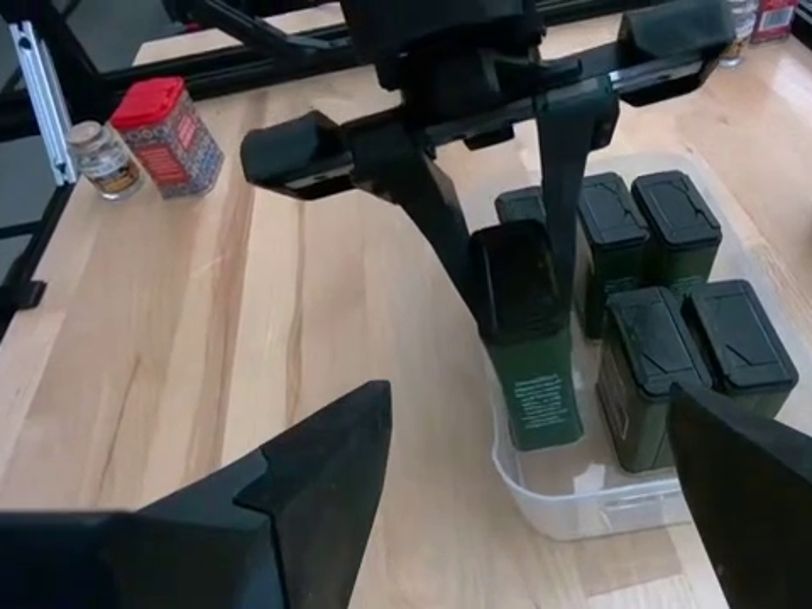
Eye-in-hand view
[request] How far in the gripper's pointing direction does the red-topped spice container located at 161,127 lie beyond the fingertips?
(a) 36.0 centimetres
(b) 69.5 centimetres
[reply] (a) 36.0 centimetres
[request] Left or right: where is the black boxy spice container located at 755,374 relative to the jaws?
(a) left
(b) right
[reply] (b) right
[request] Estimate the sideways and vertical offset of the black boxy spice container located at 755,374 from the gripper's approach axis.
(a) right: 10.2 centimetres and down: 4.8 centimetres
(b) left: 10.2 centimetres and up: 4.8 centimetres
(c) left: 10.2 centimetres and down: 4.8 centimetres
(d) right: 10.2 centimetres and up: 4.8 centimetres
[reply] (a) right: 10.2 centimetres and down: 4.8 centimetres
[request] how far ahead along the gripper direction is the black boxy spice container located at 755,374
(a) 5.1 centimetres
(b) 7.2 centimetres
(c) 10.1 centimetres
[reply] (c) 10.1 centimetres
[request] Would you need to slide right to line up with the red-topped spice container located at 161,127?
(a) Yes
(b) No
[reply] (b) No
